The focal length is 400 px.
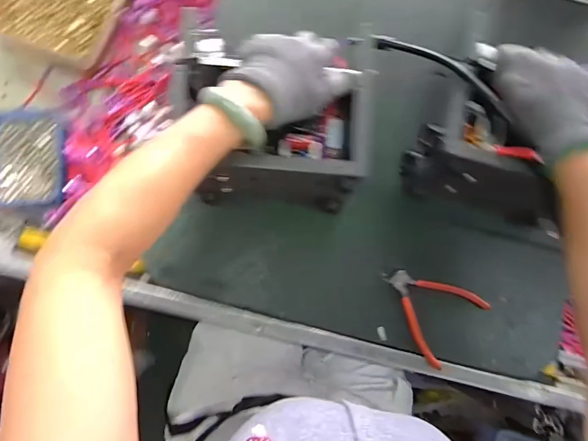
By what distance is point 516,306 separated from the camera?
572 millimetres

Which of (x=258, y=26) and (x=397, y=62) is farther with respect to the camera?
(x=258, y=26)

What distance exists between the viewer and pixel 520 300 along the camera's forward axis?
571mm

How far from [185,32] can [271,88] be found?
14.9 centimetres

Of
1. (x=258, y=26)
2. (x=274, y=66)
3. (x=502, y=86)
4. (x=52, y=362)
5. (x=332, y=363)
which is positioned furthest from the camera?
(x=258, y=26)

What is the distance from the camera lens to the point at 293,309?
0.551 metres

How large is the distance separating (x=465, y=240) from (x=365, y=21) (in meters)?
0.432

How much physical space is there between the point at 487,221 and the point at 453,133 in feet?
0.705

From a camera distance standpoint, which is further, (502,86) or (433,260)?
(433,260)

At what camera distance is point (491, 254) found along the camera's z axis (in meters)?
0.599

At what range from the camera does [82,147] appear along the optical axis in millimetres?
626

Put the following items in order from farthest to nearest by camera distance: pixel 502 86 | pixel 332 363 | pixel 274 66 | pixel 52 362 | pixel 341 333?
pixel 332 363 → pixel 341 333 → pixel 502 86 → pixel 274 66 → pixel 52 362

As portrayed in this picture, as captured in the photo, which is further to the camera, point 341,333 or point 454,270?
point 454,270

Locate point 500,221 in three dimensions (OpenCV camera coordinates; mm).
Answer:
(297, 1, 575)

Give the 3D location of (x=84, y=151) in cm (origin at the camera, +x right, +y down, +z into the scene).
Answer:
(-33.3, -10.9, 62.7)

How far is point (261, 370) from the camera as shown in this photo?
1.950 feet

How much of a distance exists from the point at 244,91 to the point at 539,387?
53.8 cm

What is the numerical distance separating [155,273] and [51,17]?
46.7 cm

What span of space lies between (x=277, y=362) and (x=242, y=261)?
0.583 ft

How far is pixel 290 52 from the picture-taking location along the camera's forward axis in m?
0.391

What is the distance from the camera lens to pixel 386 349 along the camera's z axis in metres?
0.542

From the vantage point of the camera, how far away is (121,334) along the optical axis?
11.13 inches

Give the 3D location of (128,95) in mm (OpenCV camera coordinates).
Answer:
(-271, -205, 648)
